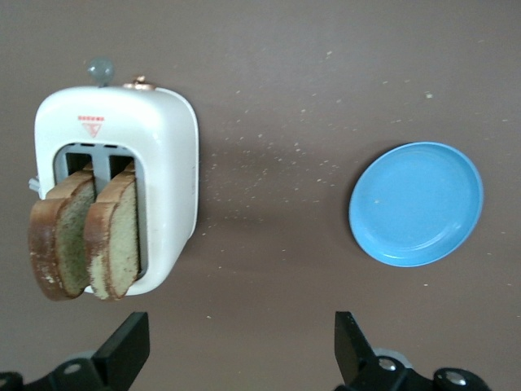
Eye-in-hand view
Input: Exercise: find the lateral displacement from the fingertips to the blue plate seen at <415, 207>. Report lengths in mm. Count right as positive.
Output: +245
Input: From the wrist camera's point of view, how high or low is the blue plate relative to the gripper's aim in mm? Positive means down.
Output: -21
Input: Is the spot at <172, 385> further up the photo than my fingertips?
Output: no
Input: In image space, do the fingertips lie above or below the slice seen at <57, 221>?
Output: below
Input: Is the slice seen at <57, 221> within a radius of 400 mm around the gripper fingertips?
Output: yes
